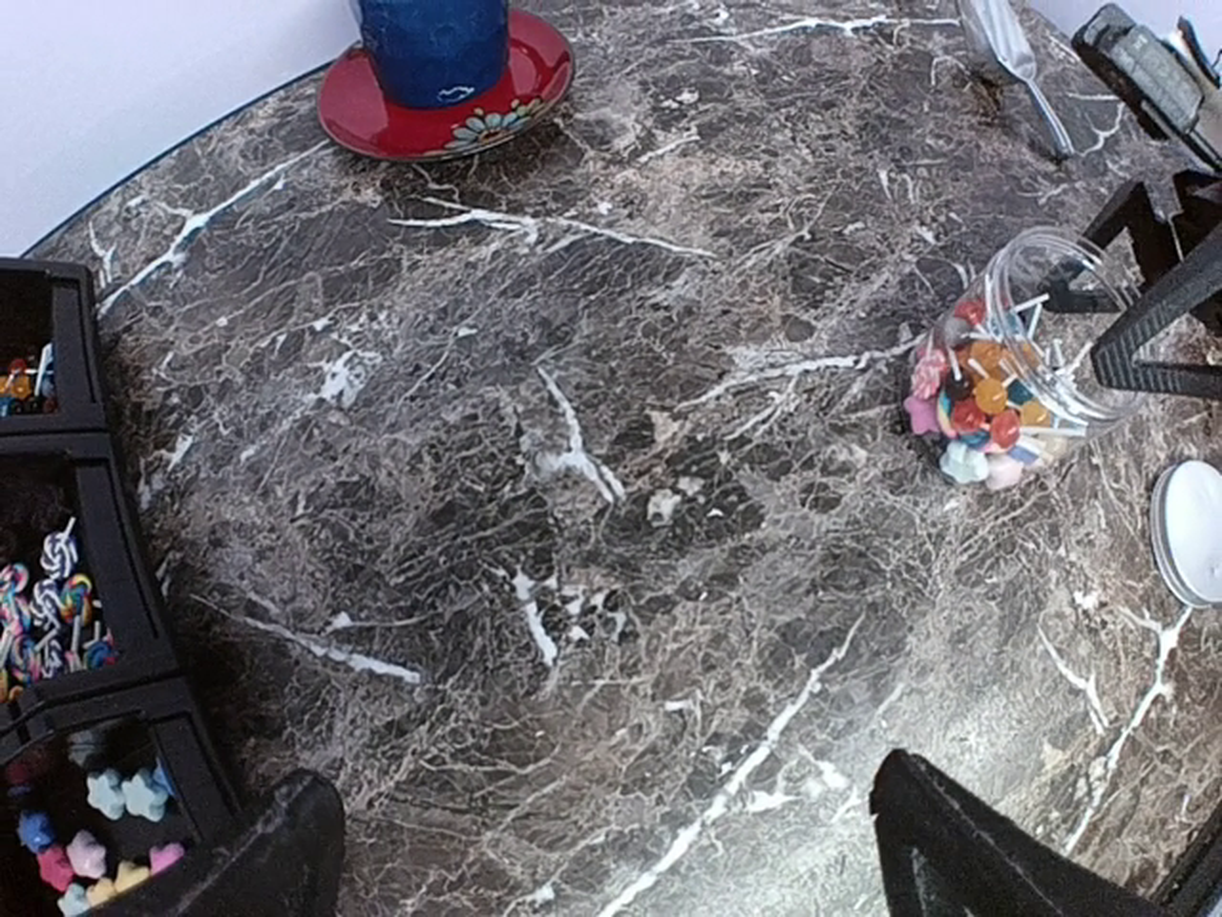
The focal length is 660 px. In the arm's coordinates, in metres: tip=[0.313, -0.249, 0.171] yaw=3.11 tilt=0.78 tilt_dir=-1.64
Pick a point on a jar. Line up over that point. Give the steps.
Jar: at (1007, 396)
Spot straight below the gripper: (593, 742)
Offset right in the image ≈ 0.168 m
Offset up in the image ≈ 0.122 m
Image right, in the arm's axes = (cos(yaw), sin(yaw)) = (cos(3.11), sin(3.11)) = (-1.000, 0.032)
Image up, in the arm's axes = (-sin(yaw), cos(yaw)) = (-0.032, -1.000)
Move = offset right × image right + offset up × image up = 0.168 × (-1.000, 0.032) + 0.122 × (-0.032, -1.000) = (-0.172, -0.117) m
New position = tip + move = (0.313, -0.249) + (-0.172, -0.117) = (0.141, -0.366) m
Length of the move = √((-0.172)² + (-0.117)²) = 0.208 m
Lined up to begin with (within 0.02 m)? 0.208 ≥ 0.02, so no
